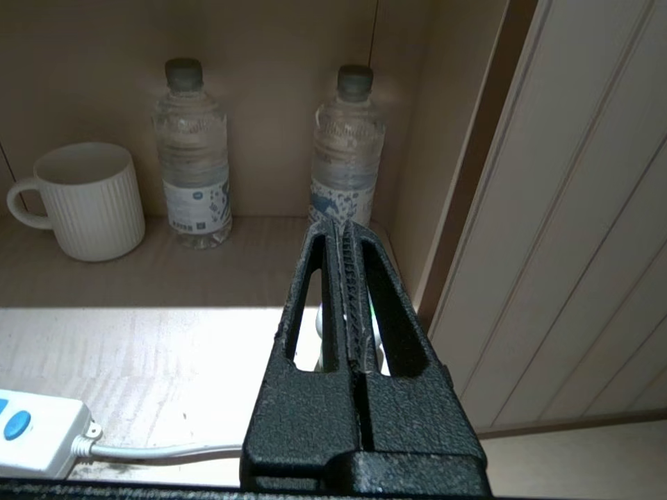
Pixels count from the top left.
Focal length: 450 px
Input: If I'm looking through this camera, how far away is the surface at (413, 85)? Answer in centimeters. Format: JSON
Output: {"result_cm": 40.9}
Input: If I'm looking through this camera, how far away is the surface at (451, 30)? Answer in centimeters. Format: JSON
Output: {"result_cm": 32.8}
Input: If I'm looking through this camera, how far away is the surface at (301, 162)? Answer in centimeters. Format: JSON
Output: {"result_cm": 49.2}
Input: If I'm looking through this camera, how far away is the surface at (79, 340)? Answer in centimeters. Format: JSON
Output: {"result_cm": 36.4}
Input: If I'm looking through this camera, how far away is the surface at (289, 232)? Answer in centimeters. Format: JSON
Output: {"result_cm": 51.1}
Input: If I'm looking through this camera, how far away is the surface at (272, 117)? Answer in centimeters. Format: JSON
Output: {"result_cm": 45.7}
